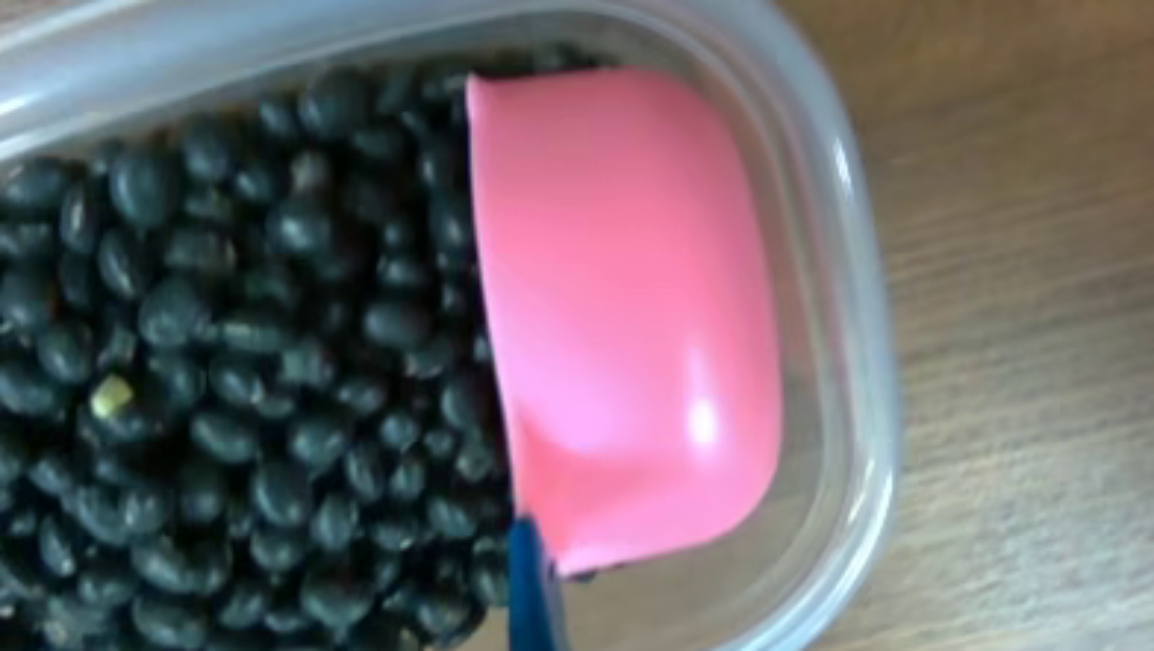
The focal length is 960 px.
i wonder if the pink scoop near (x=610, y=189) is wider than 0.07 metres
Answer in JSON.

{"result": false}

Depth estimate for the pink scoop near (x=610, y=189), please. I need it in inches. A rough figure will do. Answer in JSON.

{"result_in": 5}

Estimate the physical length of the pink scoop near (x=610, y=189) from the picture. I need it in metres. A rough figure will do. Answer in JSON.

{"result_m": 0.07}

